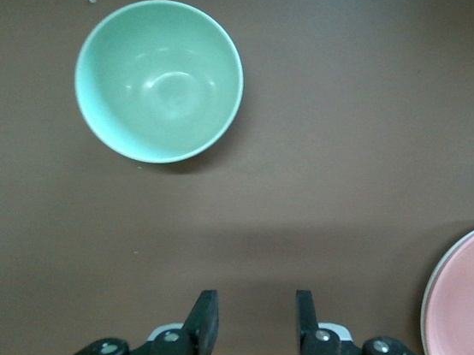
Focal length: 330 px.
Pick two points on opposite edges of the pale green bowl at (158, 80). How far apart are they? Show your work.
True span ~ 13.4 cm
Edges: (75, 81), (242, 81)
Apparent span = 242 - 75 = 167 px
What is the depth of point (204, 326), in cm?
13.9
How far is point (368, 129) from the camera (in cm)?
33.0
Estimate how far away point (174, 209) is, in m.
0.322
